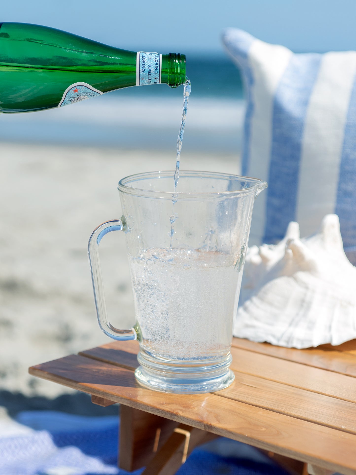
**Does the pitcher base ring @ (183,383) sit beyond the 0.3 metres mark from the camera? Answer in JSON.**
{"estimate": true}

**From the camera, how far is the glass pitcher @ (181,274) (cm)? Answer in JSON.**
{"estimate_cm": 62.4}

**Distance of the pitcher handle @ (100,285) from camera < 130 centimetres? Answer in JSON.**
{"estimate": true}

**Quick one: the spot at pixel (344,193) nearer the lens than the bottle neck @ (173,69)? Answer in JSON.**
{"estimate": false}

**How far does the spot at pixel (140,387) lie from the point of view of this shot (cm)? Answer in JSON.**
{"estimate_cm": 66.1}

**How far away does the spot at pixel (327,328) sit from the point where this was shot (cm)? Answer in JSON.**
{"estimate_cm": 77.7}

